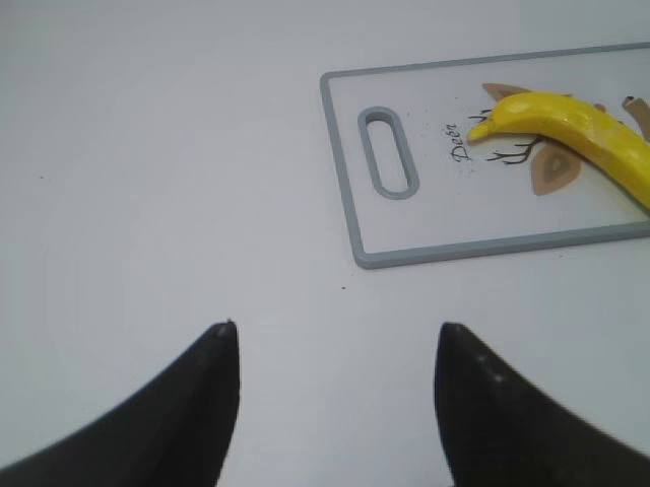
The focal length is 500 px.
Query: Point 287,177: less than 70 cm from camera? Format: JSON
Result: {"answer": true}
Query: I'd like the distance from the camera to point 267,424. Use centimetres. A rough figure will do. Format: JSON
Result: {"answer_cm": 32}
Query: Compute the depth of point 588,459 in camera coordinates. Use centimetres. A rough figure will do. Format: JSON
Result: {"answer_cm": 7}
